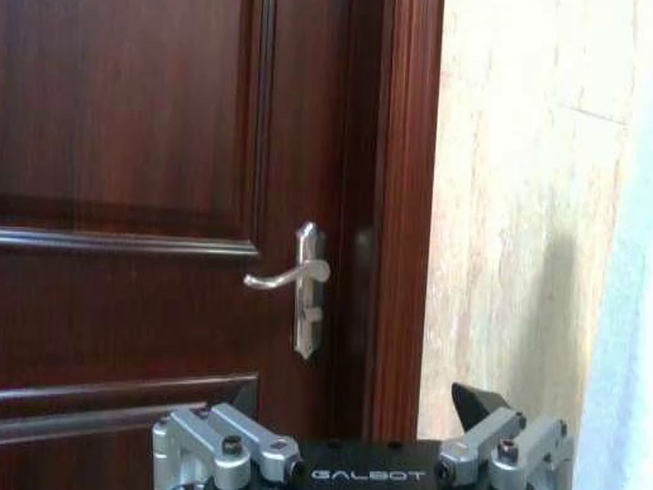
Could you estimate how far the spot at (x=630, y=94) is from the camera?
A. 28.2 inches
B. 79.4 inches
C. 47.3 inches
A
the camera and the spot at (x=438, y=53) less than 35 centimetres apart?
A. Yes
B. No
B
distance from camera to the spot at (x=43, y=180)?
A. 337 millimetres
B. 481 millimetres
B
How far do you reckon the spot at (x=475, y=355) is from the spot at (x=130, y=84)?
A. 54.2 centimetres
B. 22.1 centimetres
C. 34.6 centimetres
A
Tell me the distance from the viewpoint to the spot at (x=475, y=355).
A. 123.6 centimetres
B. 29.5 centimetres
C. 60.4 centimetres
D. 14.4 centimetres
C
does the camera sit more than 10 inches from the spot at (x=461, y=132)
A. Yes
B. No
A
